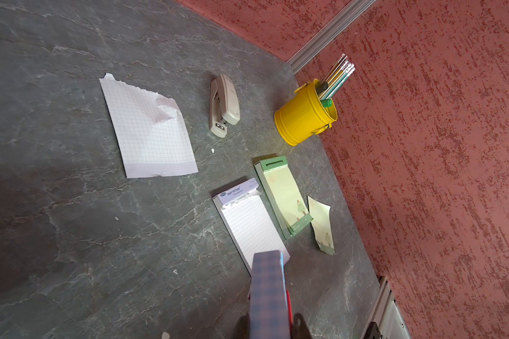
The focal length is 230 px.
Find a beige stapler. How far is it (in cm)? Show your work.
Location: (224, 102)
Endpoints: (224, 137), (226, 76)
Span in the image = sqrt((226 - 224)**2 + (137 - 76)**2) = 61 px
Actual span ~ 9.8 cm
Distance = focal length * actual span / span in the image = 230 * 9.8 / 61 = 37.0 cm
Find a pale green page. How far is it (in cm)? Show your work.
Location: (289, 200)
Endpoints: (275, 168), (297, 220)
Span in the image = sqrt((297 - 275)**2 + (220 - 168)**2) = 56 px
Actual span ~ 10.5 cm
Distance = focal length * actual span / span in the image = 230 * 10.5 / 56 = 43.1 cm
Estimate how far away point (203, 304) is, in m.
0.266
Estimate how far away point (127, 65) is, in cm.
29.8
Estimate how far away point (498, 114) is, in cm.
52.7
